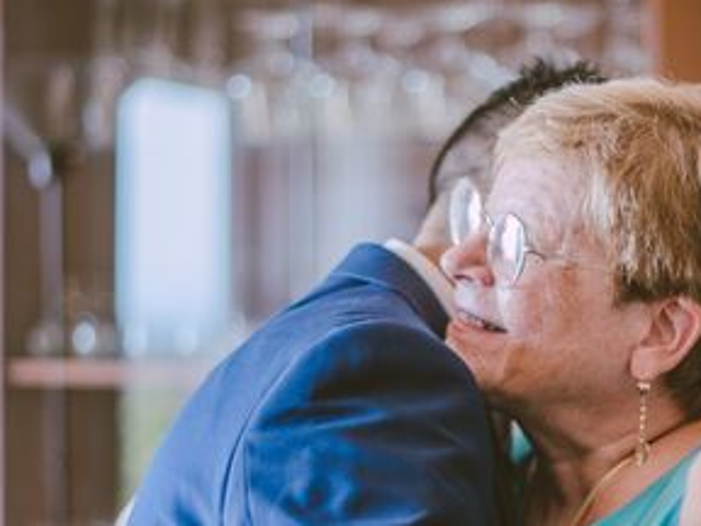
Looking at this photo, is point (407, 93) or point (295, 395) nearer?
point (295, 395)

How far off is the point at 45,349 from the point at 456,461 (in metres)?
1.78

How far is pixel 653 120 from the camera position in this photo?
4.79 feet

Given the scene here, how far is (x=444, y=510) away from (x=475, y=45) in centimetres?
169

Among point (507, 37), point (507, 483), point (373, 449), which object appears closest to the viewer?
point (373, 449)

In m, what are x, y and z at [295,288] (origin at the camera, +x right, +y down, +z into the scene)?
(-0.08, 0.04, 2.92)

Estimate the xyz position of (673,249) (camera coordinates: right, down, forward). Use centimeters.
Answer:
(23, -1, 144)

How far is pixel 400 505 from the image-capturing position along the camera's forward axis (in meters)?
1.23

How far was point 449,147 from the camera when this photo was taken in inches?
70.9

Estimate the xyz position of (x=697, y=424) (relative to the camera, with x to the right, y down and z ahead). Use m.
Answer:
(0.27, 0.12, 1.53)

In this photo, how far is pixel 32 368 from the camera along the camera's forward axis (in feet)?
9.73

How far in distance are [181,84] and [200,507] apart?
1.69 meters

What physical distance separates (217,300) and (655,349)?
5.05 ft

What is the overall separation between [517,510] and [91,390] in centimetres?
146

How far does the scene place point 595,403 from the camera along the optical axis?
4.92 feet

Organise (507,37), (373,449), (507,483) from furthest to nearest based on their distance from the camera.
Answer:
(507,37)
(507,483)
(373,449)

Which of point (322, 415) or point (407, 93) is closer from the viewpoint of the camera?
point (322, 415)

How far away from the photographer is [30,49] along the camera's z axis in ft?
9.71

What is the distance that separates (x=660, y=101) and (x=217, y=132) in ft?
5.09

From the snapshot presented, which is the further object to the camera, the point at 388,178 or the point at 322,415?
the point at 388,178

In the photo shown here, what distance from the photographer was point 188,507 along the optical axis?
1374mm

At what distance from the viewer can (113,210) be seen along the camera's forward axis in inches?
119

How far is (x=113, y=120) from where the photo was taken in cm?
301
